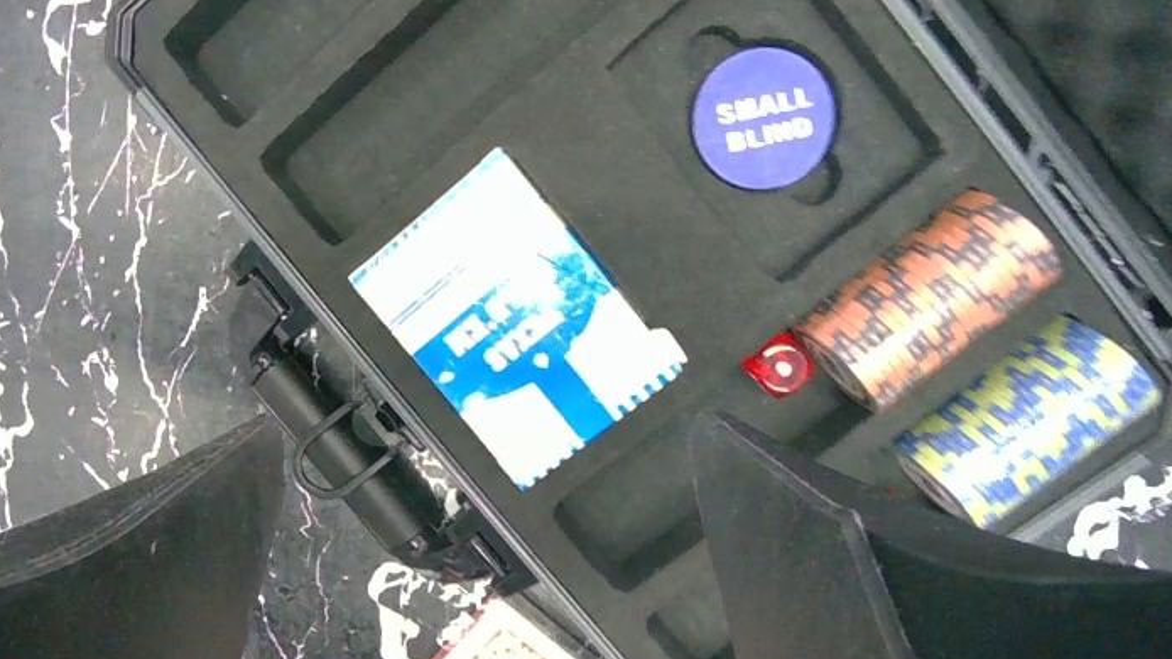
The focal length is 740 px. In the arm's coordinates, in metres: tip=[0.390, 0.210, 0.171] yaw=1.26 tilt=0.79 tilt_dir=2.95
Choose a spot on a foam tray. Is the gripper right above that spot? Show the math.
Foam tray: at (350, 49)
Spot straight below the gripper: (519, 366)
Gap right in the picture ≈ -0.056 m
Gap up in the picture ≈ 0.102 m
Picture right, in the arm's axes = (cos(yaw), sin(yaw)) = (cos(1.26), sin(1.26)) = (0.306, 0.952)
Picture up, in the arm's axes = (-sin(yaw), cos(yaw)) = (-0.952, 0.306)
Move = gap right · picture right + gap up · picture up = -0.056 · (0.306, 0.952) + 0.102 · (-0.952, 0.306) = (-0.114, -0.022) m
Target = tip + move = (0.390, 0.210) + (-0.114, -0.022) = (0.276, 0.188) m
Distance to move = √((-0.114)² + (-0.022)²) = 0.116 m
Lined up (within 0.02 m)? 0.116 ≥ 0.02, so no
